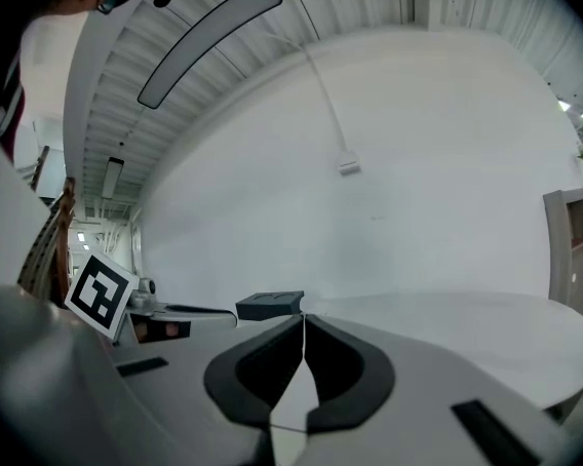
Between the box @ (x=271, y=305) and the spot at pixel (x=335, y=93), which is further from where the shot was taken?
spot at pixel (x=335, y=93)
Between the spot at pixel (x=434, y=159) and the spot at pixel (x=284, y=106), which is further from where the shot was taken?
spot at pixel (x=284, y=106)
Between the spot at pixel (x=185, y=130) and the spot at pixel (x=187, y=221), which is further from where the shot was taken?
spot at pixel (x=185, y=130)
Between the spot at pixel (x=399, y=266) and the spot at pixel (x=222, y=105), which is further from where the shot was taken?
spot at pixel (x=222, y=105)
